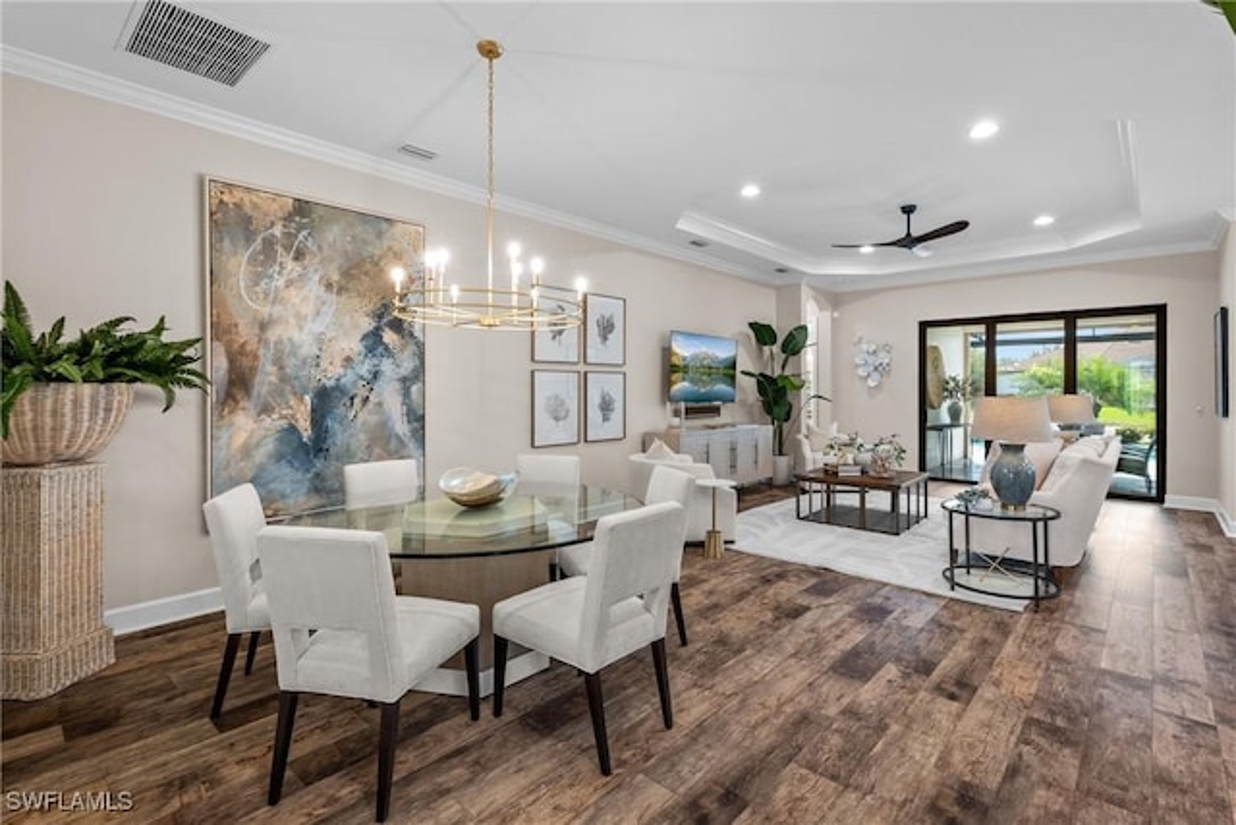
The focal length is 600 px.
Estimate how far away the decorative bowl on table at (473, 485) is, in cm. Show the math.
Edge pixels: (439, 480), (513, 488)
Physical size ≈ 35.0 cm
Size in the image = sqrt((513 - 439)^2 + (488 - 480)^2) = 74 px
Distance from the camera = focal length * physical size / size in the image = 600 * 35.0 / 74 = 283.8 cm
